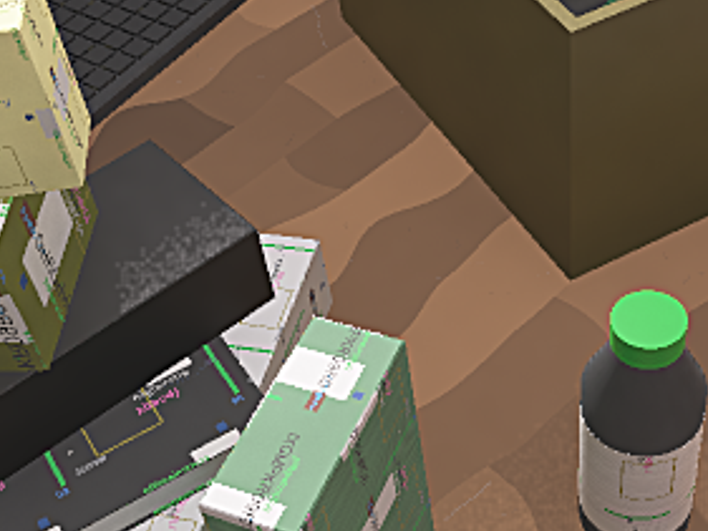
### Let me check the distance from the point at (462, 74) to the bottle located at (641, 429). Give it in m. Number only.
0.288

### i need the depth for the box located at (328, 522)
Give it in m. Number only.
0.430

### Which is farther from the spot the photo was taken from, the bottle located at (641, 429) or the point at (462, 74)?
point at (462, 74)

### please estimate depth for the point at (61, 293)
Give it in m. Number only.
0.553

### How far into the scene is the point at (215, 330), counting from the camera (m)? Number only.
0.599

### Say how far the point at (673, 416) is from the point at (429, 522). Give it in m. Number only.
0.121

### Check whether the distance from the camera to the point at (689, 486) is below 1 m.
Yep

